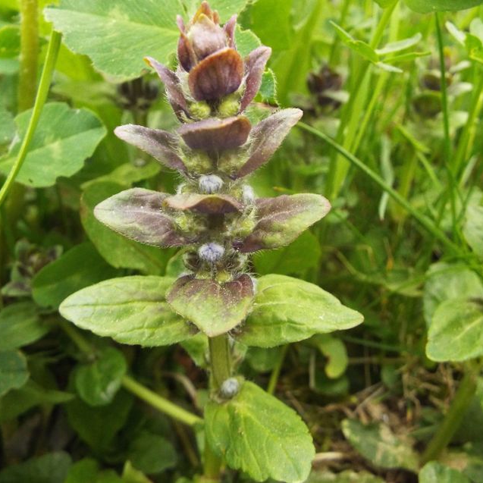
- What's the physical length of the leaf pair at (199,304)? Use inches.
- 2.2 in or so.
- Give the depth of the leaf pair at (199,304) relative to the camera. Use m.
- Its depth is about 0.168 m.
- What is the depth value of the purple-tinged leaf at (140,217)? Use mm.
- Around 171 mm.
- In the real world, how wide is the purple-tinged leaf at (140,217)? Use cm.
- Just about 0.9 cm.
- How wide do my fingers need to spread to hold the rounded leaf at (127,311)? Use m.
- The rounded leaf at (127,311): about 0.012 m.
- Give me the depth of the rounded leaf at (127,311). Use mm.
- 177 mm.
